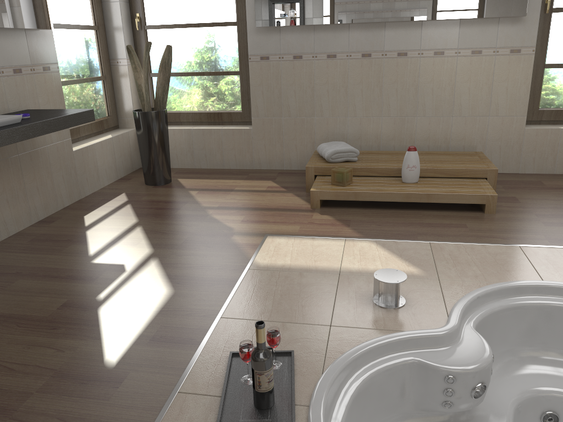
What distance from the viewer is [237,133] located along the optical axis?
4.70 metres

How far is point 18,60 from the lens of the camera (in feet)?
10.7

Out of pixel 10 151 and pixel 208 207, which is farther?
pixel 208 207

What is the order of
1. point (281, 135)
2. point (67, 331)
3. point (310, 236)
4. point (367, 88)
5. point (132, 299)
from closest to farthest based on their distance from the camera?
point (67, 331)
point (132, 299)
point (310, 236)
point (367, 88)
point (281, 135)

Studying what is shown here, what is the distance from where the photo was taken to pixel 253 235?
3112 mm

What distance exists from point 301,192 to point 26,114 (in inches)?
80.6

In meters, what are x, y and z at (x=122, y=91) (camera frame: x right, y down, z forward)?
(-1.55, -1.17, 4.77)

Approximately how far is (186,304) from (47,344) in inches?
23.8

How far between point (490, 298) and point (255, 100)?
2.94m

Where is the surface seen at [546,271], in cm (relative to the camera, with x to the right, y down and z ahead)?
(136, 31, 250)

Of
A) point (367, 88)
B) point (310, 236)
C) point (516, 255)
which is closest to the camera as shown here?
point (516, 255)

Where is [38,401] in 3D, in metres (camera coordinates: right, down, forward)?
(-0.84, 0.66, 1.69)

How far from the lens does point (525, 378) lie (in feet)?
7.60

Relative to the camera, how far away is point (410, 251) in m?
2.80

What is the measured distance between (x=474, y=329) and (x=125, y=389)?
145 centimetres

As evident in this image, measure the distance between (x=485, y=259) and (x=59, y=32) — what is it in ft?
11.9

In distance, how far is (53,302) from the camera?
7.75 feet

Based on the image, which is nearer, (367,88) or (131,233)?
(131,233)

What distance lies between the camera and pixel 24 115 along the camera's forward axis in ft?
9.50

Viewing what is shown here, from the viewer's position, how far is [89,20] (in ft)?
14.3

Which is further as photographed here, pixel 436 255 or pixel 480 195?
pixel 480 195

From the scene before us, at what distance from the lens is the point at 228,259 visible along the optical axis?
277 centimetres

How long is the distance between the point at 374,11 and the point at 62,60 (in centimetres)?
260
